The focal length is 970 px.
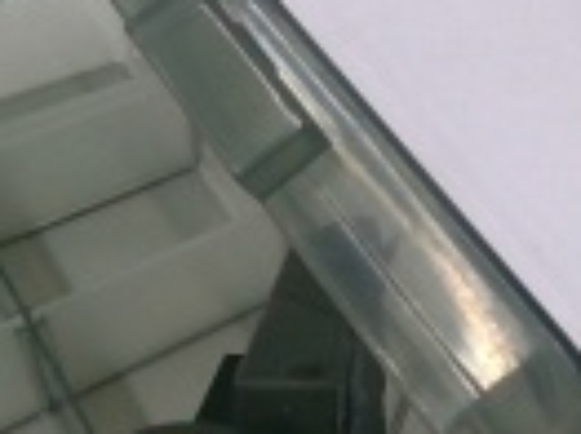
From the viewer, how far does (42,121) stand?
0.24m

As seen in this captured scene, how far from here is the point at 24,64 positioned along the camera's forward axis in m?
0.28

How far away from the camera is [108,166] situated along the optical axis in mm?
259

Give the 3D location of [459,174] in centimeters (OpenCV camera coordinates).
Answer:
(5.1, -1.3, 28.7)

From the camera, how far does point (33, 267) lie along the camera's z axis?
0.26 m

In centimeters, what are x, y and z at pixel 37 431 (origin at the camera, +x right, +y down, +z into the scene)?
(-5.7, 5.0, 23.2)

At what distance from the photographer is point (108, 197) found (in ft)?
0.89

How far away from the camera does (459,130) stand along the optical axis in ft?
0.97

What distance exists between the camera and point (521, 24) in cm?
32.8

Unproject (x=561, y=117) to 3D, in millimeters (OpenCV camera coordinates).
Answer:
(88, -32, 303)

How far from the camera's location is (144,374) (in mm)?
241

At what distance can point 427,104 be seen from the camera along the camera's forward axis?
11.92 inches
